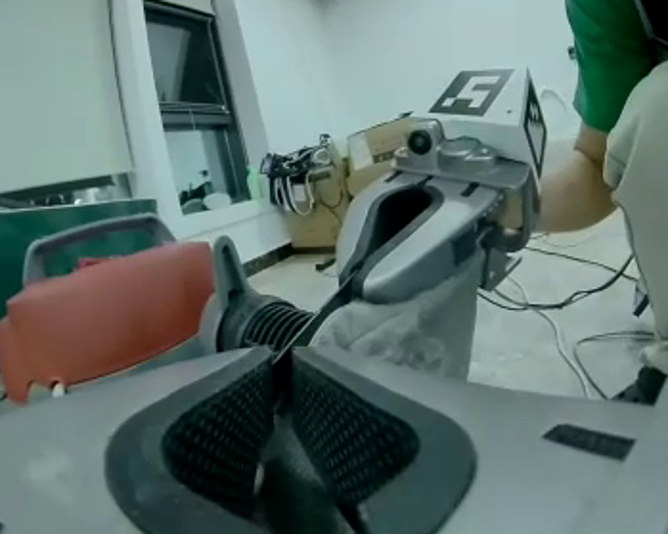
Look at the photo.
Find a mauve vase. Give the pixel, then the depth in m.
mauve vase not visible

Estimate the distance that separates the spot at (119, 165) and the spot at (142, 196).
0.19 m

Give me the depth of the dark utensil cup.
no dark utensil cup in view

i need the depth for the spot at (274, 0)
1.78 m

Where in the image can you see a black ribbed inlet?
(257, 324)

